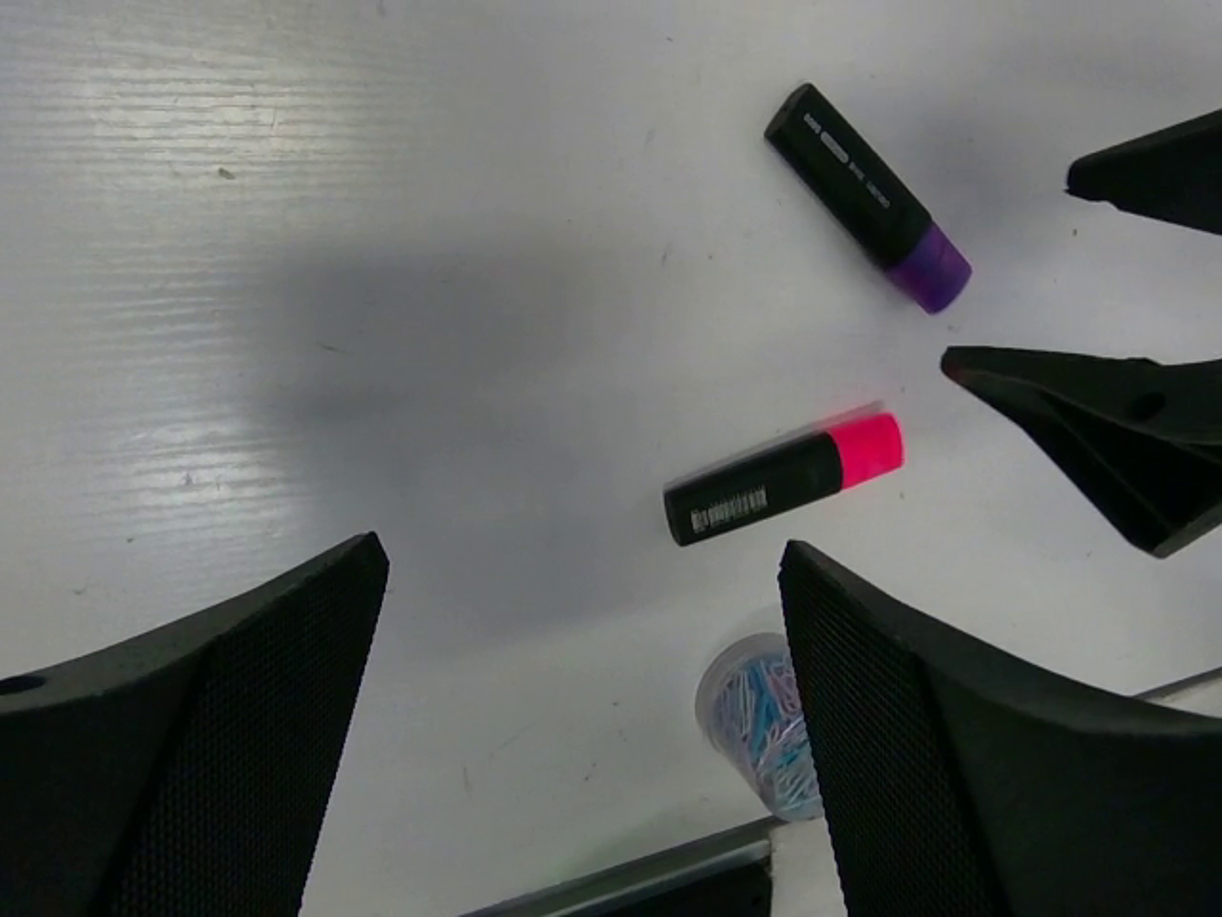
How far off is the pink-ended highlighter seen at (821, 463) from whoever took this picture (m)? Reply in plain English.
From the lens, the pink-ended highlighter seen at (821, 463) is about 0.301 m away.
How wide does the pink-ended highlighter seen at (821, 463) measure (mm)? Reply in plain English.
The estimated width of the pink-ended highlighter seen at (821, 463) is 26 mm.
